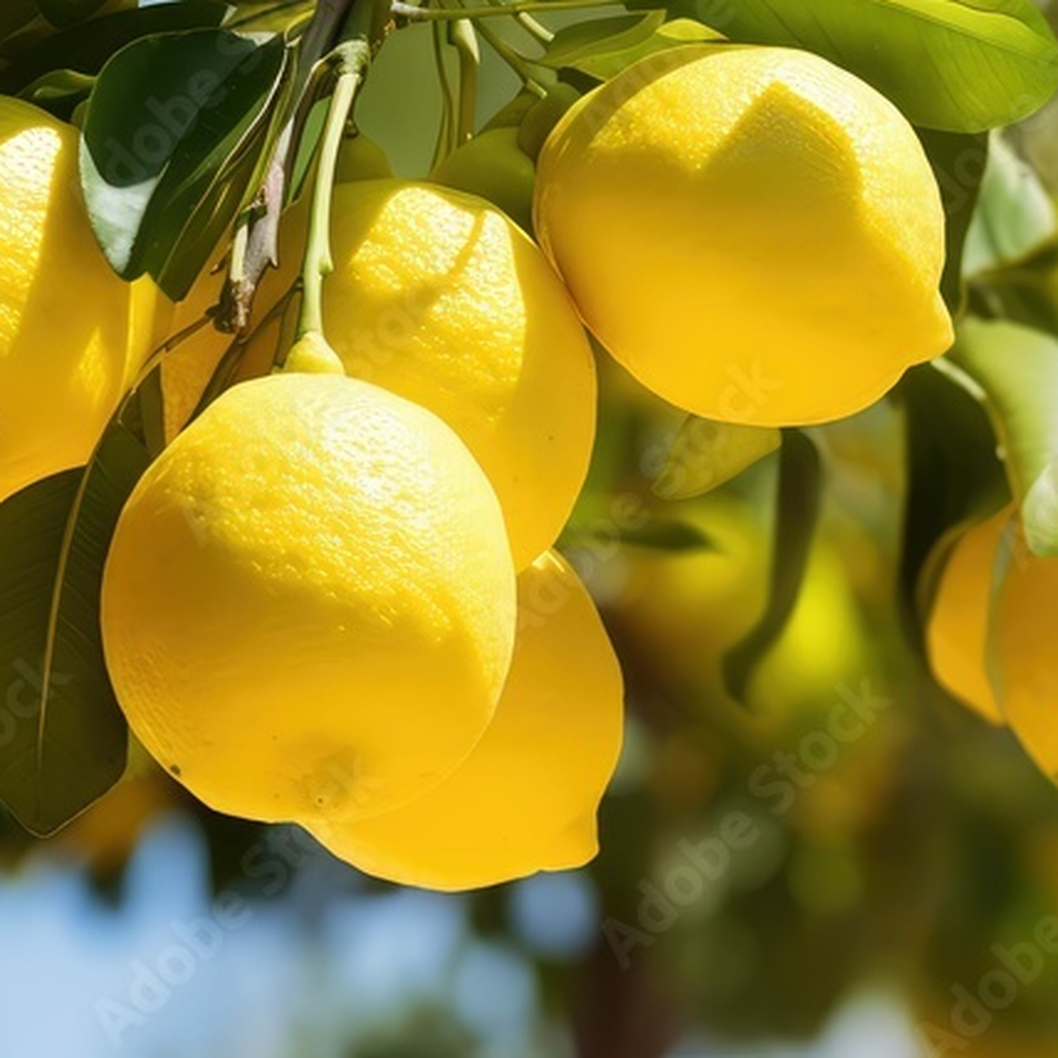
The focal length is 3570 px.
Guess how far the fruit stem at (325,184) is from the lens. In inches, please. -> 23.0
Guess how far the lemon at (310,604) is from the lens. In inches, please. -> 21.2
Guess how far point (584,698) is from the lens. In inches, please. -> 24.6
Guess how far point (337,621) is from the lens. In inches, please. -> 21.2
